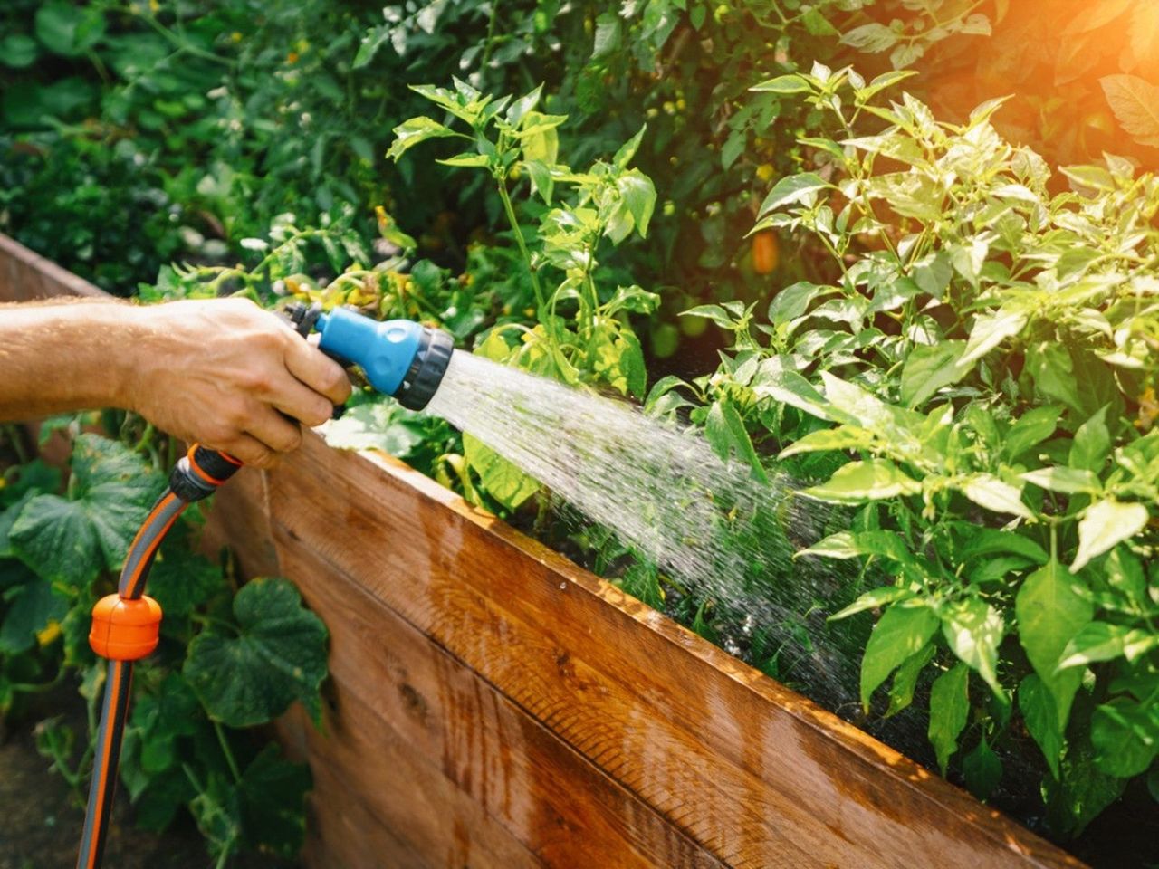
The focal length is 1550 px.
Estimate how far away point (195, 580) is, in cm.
122.1
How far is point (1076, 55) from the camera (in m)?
0.944
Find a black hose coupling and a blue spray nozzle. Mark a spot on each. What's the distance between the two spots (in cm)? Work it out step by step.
Black hose coupling: pixel (201, 472), depth ≈ 94.6 cm
Blue spray nozzle: pixel (387, 352), depth ≈ 87.0 cm
Offset across the image ≈ 14.2 cm
Depth offset = 94.6 − 87.0 = 7.6 cm
Total distance = √(offset across the image² + depth offset²) = √(14.2² + 7.6²) = 16.1 cm
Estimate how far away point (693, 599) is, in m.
0.945
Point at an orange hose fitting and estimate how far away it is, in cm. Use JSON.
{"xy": [125, 627], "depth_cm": 98.7}
